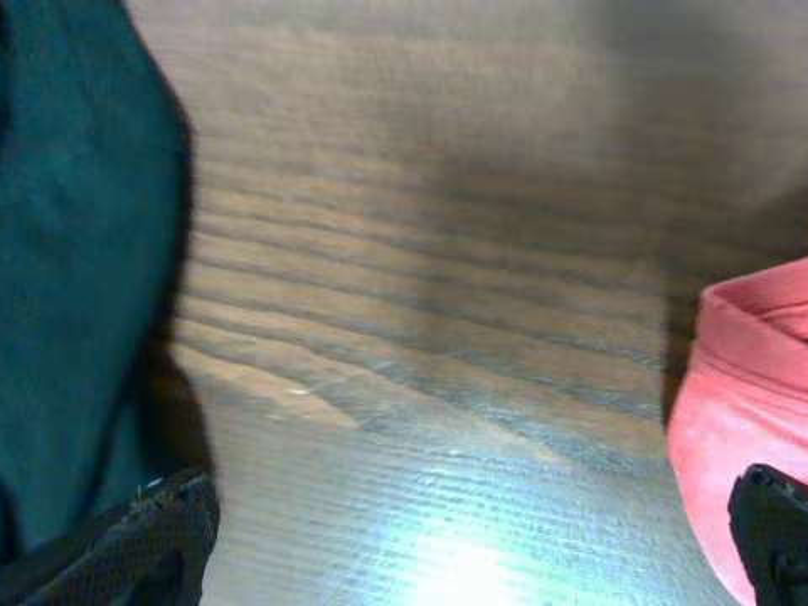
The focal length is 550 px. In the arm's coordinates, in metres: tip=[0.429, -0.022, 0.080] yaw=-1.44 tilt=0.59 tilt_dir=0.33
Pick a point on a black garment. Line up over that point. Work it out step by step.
Black garment: pixel (58, 137)
Where the gripper would land: (507, 436)
Error right in the picture ≈ -0.168 m
Error up in the picture ≈ 0.107 m
Picture right, in the arm's axes = (cos(yaw), sin(yaw)) = (cos(-1.44), sin(-1.44)) = (0.130, -0.991)
Picture up, in the arm's axes = (-sin(yaw), cos(yaw)) = (0.991, 0.130)
Move = error right × picture right + error up × picture up = -0.168 × (0.130, -0.991) + 0.107 × (0.991, 0.130) = (0.084, 0.180) m
Target = tip + move = (0.429, -0.022) + (0.084, 0.180) = (0.513, 0.158) m
Length of the move = √(0.084² + 0.180²) = 0.199 m
Lined up already (within 0.02 m)? 0.199 ≥ 0.02, so no
